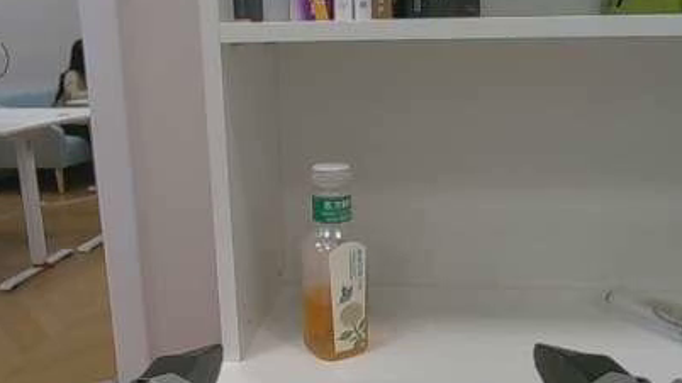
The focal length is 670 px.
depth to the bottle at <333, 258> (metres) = 0.672
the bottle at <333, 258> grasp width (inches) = 2.6
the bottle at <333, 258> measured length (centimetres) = 20.5
